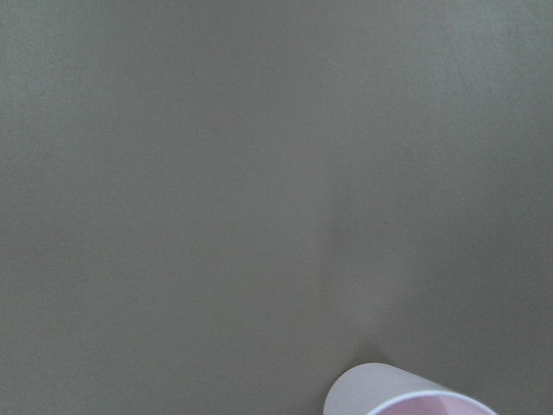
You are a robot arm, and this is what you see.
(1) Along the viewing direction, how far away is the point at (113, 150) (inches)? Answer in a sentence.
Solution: Relative to the camera, the point at (113, 150) sits at a depth of 9.2 inches.
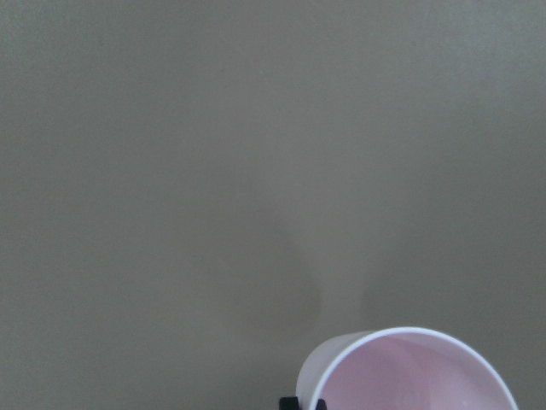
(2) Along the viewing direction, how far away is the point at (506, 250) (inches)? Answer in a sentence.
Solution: Relative to the camera, the point at (506, 250) sits at a depth of 10.0 inches.
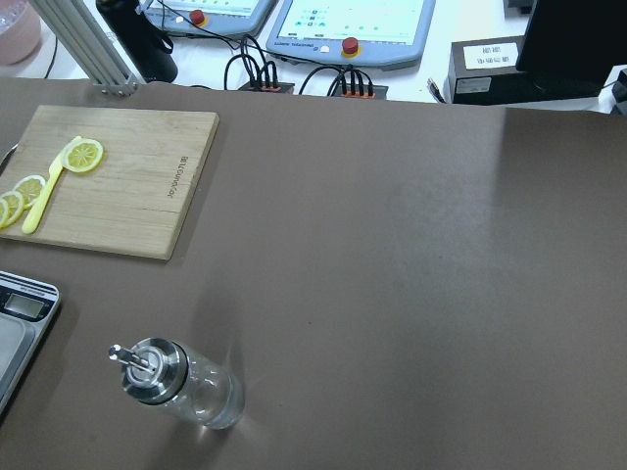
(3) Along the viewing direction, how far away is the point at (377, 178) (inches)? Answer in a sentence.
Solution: Relative to the camera, the point at (377, 178) sits at a depth of 23.7 inches.
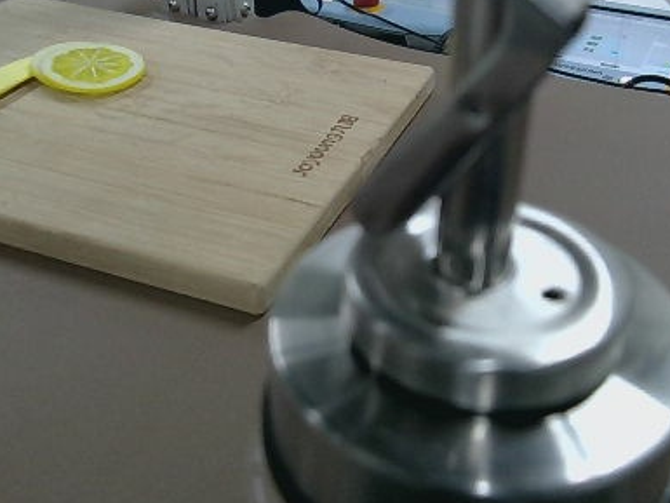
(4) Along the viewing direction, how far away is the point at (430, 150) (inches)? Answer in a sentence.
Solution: Relative to the camera, the point at (430, 150) sits at a depth of 3.2 inches.
